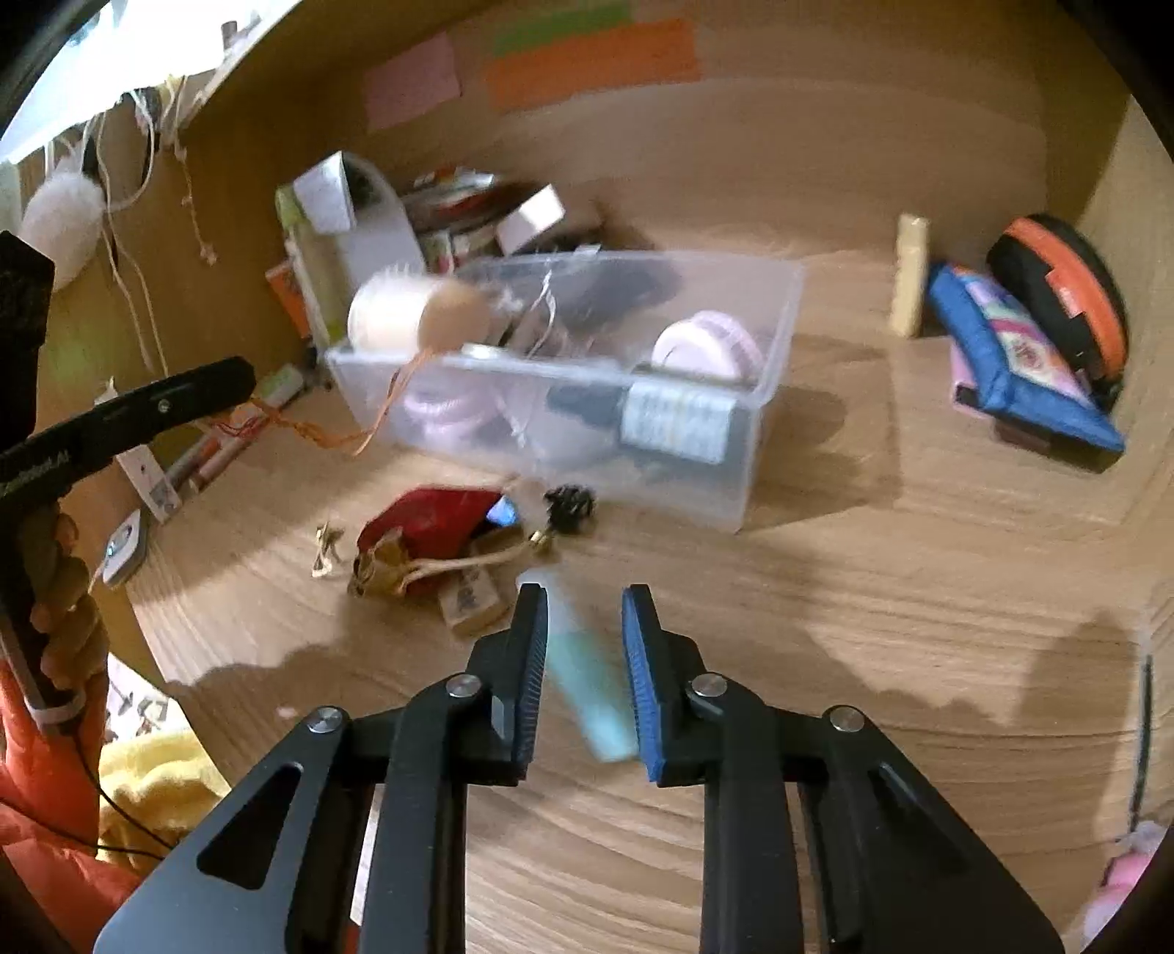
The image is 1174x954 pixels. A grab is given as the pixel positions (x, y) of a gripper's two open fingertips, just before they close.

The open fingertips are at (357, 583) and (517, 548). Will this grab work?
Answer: Yes

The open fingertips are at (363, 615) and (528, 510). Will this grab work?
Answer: No

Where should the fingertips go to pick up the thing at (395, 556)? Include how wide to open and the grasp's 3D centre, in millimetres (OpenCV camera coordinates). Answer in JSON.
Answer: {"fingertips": [[351, 585], [525, 553]], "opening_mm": 88, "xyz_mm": [-66, 37, 191]}

